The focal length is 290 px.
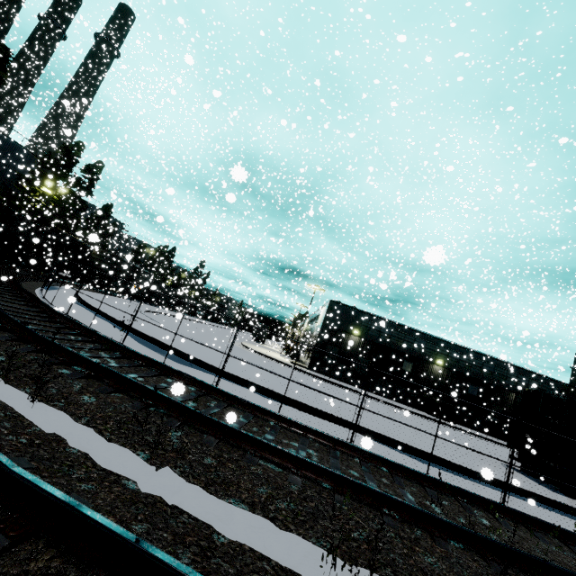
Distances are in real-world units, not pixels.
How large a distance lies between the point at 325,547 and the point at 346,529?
19.2 inches

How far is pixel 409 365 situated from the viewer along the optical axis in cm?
3089

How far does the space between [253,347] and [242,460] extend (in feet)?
101

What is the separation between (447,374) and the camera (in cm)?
3088

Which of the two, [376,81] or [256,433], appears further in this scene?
[376,81]

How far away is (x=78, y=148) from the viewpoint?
1389 inches

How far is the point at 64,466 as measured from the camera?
2855mm

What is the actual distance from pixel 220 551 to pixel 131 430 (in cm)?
226

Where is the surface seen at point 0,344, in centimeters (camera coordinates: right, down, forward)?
(-549, 107, 550)

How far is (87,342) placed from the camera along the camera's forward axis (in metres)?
8.01

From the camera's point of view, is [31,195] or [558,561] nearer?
[558,561]

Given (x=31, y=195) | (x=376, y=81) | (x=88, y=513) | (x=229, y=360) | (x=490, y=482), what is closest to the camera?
(x=88, y=513)

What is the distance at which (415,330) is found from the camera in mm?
31469

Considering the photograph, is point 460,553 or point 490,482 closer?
point 460,553

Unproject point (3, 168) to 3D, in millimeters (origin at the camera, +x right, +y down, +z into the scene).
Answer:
(-33690, -14104, 34062)

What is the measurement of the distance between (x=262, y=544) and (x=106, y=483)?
1.66 meters

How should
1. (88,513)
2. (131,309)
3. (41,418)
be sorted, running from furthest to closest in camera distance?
(131,309), (41,418), (88,513)

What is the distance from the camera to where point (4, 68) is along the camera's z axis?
28.4 meters

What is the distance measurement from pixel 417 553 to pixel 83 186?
163 feet

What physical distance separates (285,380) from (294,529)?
11.9 m

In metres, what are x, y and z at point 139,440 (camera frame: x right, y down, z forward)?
(-2.03, 2.08, 3.92)

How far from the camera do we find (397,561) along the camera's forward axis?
3.29 m

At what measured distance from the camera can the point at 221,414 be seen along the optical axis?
6.05 m
